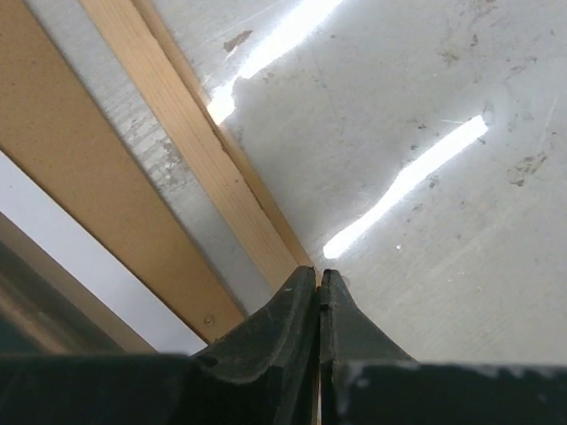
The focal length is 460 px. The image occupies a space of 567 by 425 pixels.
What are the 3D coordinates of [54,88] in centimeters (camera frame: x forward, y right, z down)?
(17.5, -8.2, -4.5)

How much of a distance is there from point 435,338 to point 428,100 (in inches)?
4.41

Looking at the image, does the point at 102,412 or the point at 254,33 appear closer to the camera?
the point at 102,412

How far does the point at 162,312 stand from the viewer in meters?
0.190

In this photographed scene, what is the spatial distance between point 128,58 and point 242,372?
5.68 inches

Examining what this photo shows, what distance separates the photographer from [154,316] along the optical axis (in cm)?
19.0

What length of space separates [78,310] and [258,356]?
0.134m

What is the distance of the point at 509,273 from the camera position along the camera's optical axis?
210 mm

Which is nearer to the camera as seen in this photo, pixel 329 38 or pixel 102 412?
pixel 102 412

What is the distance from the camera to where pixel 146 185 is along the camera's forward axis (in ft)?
0.600

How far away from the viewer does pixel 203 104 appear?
184mm

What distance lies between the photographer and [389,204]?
0.198 meters

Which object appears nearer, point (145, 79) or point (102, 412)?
point (102, 412)

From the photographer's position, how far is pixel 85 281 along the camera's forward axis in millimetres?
185

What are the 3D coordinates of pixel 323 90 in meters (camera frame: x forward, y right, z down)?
(0.188, 0.017, -0.050)

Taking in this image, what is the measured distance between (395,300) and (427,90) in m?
0.095

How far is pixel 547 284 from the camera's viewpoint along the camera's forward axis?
0.213m

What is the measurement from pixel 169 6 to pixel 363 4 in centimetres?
7.5

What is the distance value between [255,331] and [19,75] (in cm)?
14.0

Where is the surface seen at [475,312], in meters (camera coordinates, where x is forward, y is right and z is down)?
(0.212, 0.094, 0.049)

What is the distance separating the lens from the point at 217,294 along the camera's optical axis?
0.193 m

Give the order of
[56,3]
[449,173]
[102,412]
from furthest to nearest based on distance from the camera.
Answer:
[449,173]
[56,3]
[102,412]

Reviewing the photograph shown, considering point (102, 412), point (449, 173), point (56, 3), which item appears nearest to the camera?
point (102, 412)
